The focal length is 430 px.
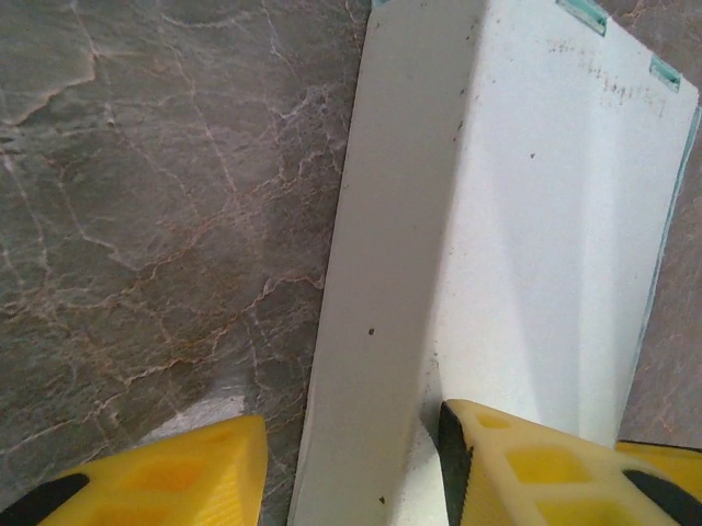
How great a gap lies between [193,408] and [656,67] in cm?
14.7

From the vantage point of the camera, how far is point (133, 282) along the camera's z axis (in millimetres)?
90

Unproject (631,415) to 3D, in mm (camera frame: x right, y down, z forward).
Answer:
(180, 96, 269)

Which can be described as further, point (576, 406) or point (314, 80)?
point (576, 406)

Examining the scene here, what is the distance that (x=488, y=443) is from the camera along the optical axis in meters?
0.071

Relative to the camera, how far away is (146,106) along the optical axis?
8.5 cm

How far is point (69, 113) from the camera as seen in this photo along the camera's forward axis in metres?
0.079

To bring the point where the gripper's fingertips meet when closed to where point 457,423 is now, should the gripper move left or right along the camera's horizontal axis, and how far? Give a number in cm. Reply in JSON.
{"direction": "right", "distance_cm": 2.0}

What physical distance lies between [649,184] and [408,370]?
9.3 centimetres

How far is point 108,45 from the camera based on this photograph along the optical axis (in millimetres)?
80

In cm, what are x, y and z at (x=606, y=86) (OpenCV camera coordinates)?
(6.2, -4.2, 10.2)

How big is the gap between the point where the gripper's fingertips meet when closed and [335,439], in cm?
1.7

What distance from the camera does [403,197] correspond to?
0.301 feet

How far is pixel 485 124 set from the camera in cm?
8.3

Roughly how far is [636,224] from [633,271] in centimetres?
1.5

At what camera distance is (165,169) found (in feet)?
0.294

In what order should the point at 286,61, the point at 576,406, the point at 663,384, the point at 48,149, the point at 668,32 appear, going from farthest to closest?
the point at 663,384 > the point at 668,32 > the point at 576,406 > the point at 286,61 > the point at 48,149

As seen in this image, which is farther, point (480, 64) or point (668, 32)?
point (668, 32)

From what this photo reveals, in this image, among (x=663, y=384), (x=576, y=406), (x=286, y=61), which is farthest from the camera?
(x=663, y=384)

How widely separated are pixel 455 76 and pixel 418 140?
0.014m

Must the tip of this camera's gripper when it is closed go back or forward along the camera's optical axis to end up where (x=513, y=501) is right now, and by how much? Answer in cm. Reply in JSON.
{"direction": "back", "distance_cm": 3.7}

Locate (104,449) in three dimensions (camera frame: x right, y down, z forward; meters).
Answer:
(-0.053, 0.041, 0.094)

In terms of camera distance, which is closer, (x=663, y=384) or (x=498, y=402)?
(x=498, y=402)

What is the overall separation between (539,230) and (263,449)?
0.255 ft

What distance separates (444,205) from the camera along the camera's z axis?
0.271ft

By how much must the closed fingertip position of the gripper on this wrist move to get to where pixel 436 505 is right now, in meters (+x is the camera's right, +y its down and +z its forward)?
(0.019, 0.020, 0.003)

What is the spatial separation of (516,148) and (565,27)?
0.029 m
